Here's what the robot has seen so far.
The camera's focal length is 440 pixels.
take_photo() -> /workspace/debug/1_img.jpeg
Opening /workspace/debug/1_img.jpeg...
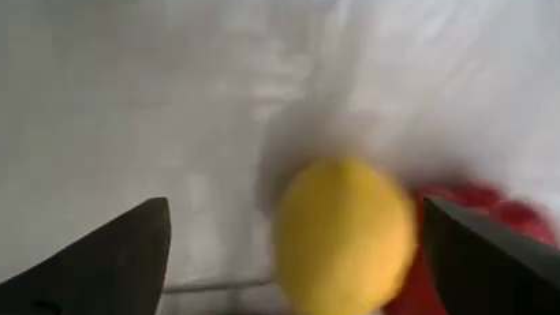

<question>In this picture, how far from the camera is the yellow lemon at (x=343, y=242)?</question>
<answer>156 millimetres.</answer>
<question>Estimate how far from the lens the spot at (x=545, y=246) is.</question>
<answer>81 millimetres.</answer>
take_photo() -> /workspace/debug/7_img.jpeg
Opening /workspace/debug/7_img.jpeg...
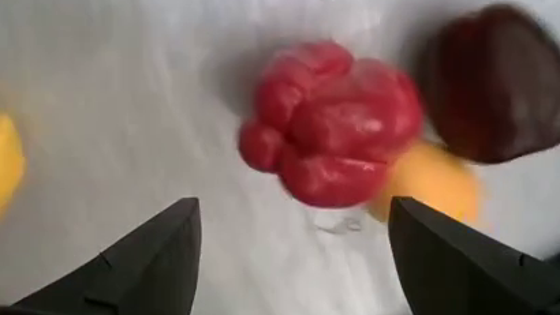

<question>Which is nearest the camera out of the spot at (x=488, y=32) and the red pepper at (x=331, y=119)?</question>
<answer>The red pepper at (x=331, y=119).</answer>
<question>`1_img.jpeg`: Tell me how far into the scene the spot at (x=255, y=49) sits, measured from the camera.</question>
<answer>153 millimetres.</answer>
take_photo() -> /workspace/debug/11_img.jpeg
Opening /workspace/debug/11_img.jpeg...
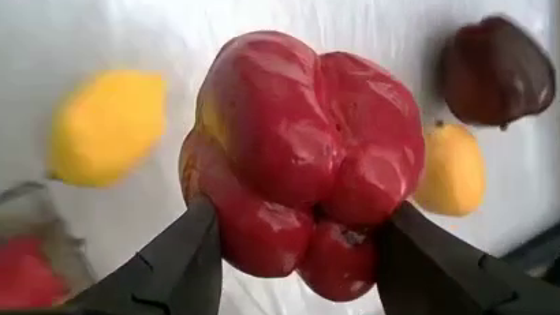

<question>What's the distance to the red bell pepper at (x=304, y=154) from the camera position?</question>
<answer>94 millimetres.</answer>
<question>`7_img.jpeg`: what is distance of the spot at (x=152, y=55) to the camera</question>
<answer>206 millimetres.</answer>
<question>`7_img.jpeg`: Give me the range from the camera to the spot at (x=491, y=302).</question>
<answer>70 millimetres.</answer>
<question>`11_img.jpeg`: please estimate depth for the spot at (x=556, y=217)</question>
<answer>478 millimetres.</answer>
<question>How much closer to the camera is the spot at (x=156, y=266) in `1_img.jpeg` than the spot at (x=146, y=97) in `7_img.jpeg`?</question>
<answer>121 millimetres.</answer>
